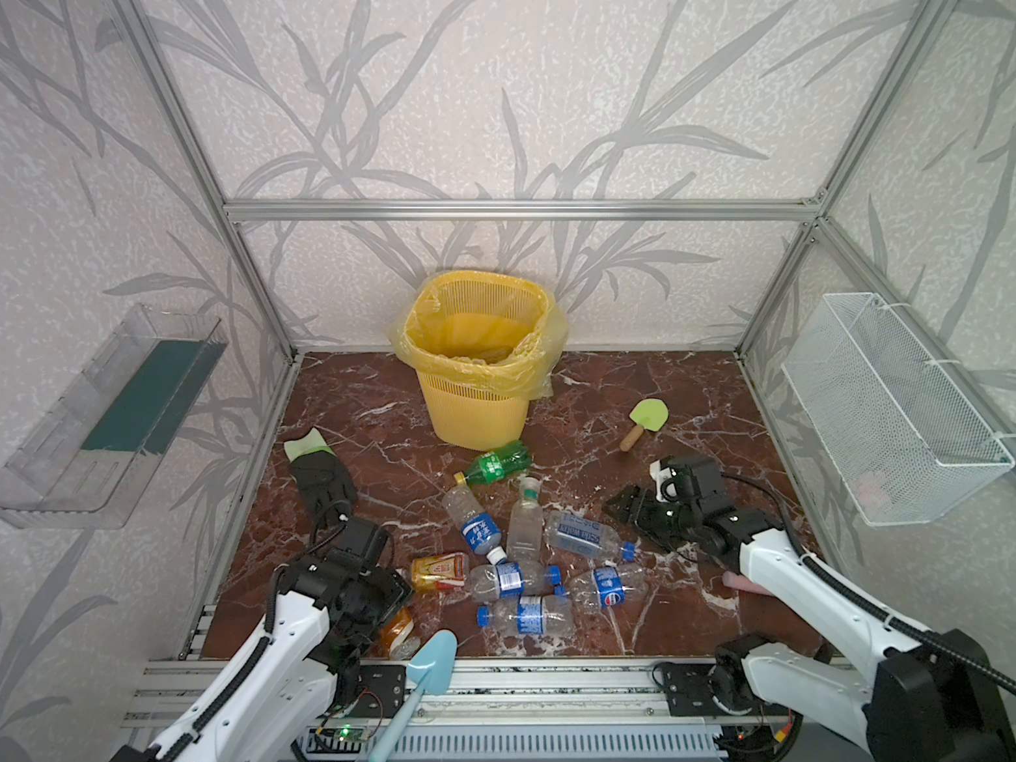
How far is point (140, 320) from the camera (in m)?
0.778
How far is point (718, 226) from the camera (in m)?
1.031
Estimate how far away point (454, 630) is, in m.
0.801
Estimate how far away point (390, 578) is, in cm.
74.2
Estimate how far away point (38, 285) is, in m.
0.600
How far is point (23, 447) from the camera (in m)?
0.574
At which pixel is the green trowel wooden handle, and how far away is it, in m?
(652, 413), 1.107 m
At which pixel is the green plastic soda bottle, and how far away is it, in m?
(513, 458), 0.973 m
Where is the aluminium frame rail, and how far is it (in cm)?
(236, 210), 96.1 cm
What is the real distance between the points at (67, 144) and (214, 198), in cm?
28.9
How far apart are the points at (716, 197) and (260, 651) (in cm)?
107.8
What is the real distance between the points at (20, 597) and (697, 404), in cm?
120.7
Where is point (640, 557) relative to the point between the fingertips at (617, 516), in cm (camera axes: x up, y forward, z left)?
-8.5, 3.6, -5.3
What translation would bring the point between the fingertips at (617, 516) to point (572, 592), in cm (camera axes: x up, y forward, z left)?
-12.4, -2.6, 8.5
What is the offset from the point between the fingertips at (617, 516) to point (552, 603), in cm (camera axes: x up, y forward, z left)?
-14.0, -3.3, 11.9
